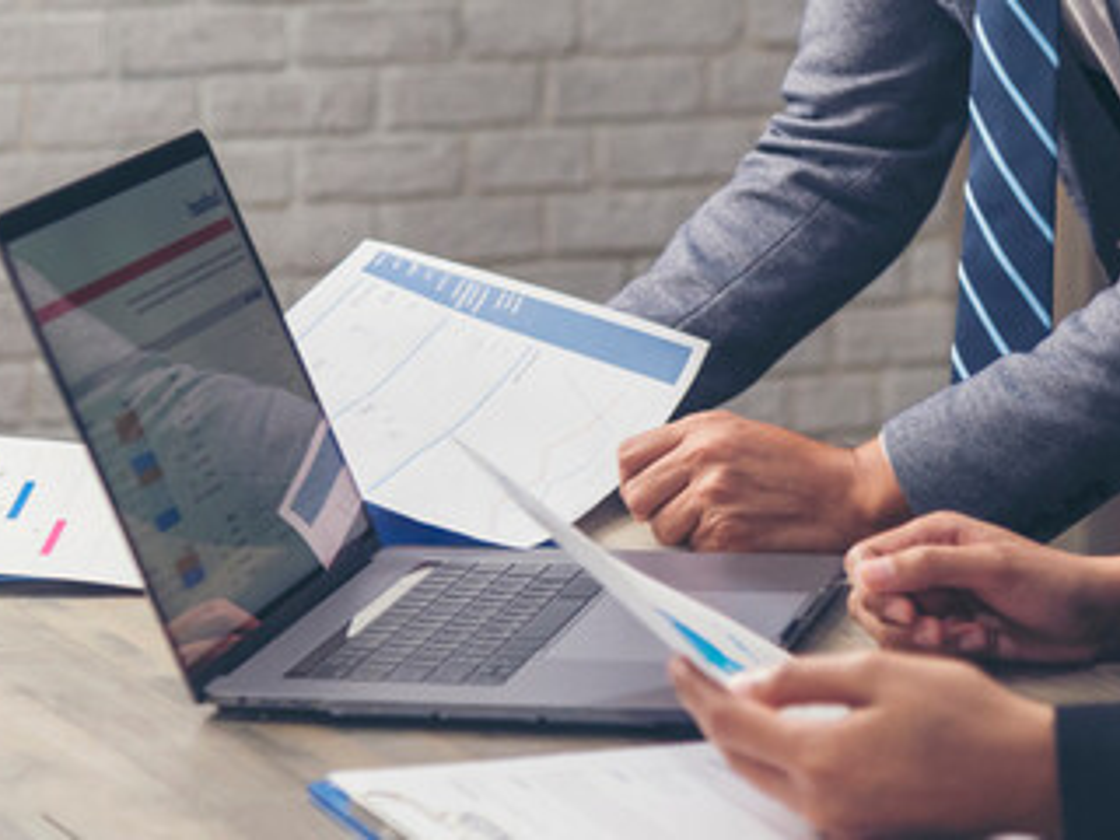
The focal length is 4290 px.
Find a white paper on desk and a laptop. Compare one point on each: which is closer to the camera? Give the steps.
White paper on desk: pixel (481, 386), depth ≈ 237.7 cm
Laptop: pixel (299, 505), depth ≈ 208.3 cm
Depths: 208.3 < 237.7
Closer to the camera: laptop
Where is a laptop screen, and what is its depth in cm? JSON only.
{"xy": [187, 393], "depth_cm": 198.3}
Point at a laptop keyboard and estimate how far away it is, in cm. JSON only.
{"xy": [460, 628], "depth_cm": 203.2}
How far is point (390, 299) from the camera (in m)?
2.440
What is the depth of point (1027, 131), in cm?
241.8
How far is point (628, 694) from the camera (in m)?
1.916
